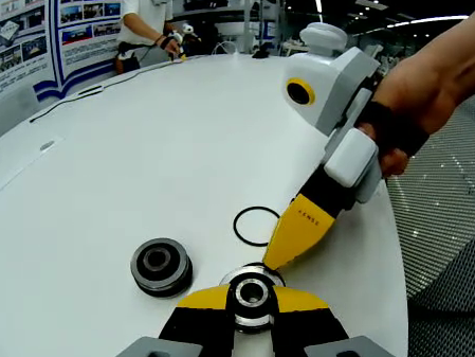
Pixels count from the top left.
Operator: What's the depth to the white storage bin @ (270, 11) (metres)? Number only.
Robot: 2.682
